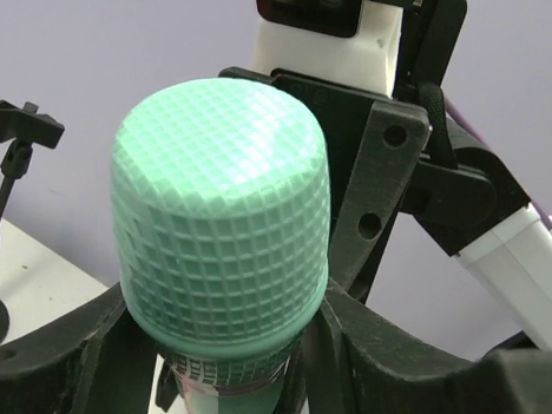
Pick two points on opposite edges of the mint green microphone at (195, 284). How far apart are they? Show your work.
Actual span ≈ 4.4 cm
Edge pixels: (120, 284), (326, 284)
Span in pixels = 326 − 120 = 206 px
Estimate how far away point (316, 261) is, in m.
0.095
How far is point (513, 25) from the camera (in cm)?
54.6
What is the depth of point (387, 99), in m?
0.170
